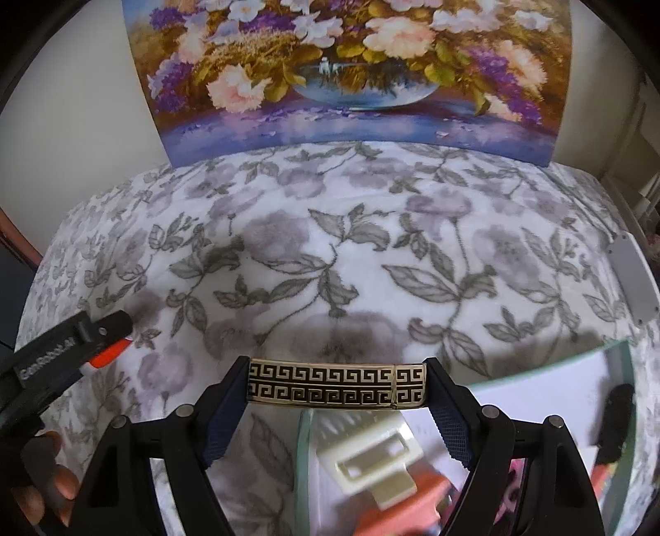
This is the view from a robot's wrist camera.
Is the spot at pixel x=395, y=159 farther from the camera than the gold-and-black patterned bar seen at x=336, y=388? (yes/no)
Yes.
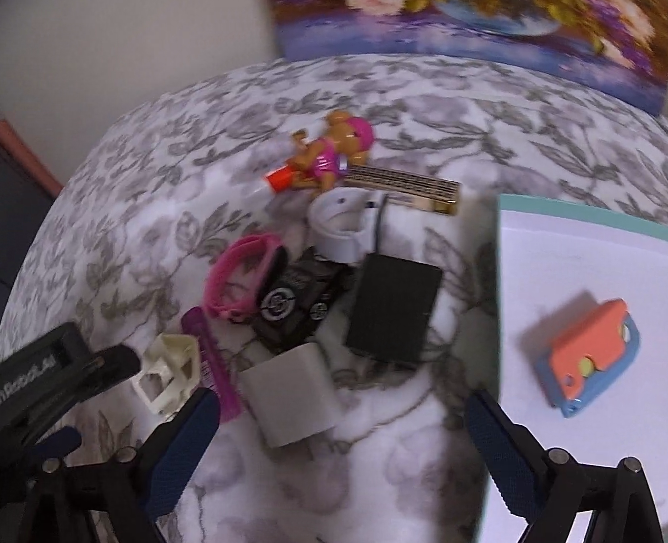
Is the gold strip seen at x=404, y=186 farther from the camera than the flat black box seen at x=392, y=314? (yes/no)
Yes.
